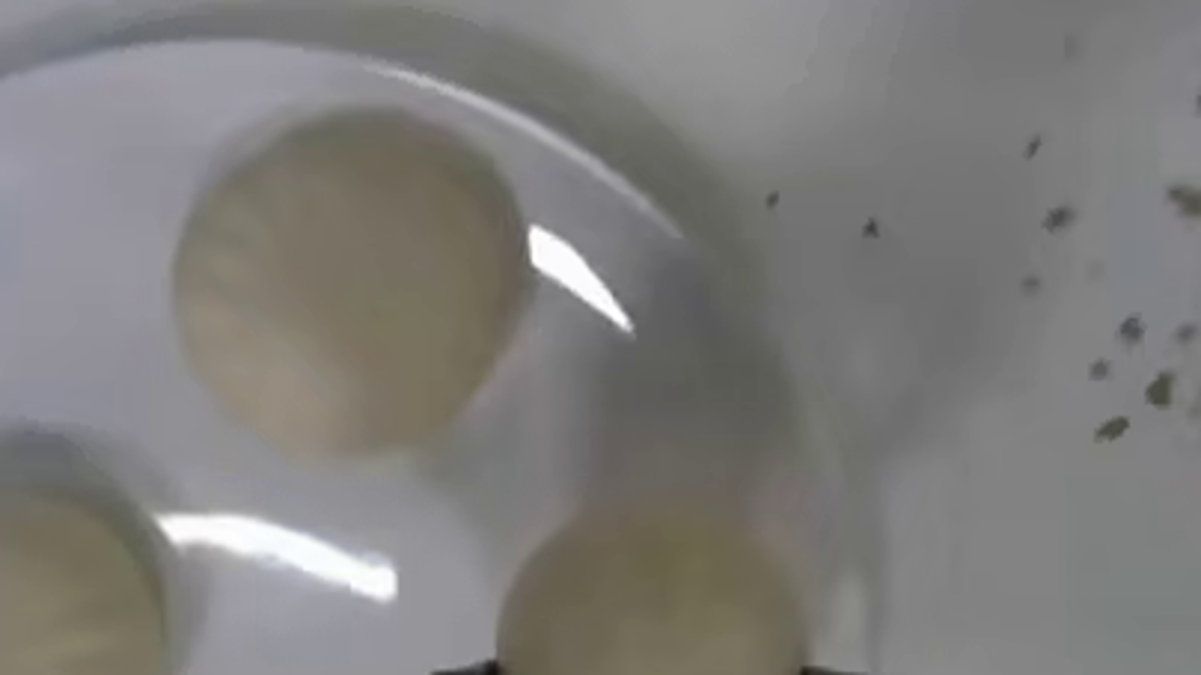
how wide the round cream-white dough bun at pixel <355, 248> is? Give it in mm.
101 millimeters

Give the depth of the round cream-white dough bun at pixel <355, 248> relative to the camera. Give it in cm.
26.6 centimeters

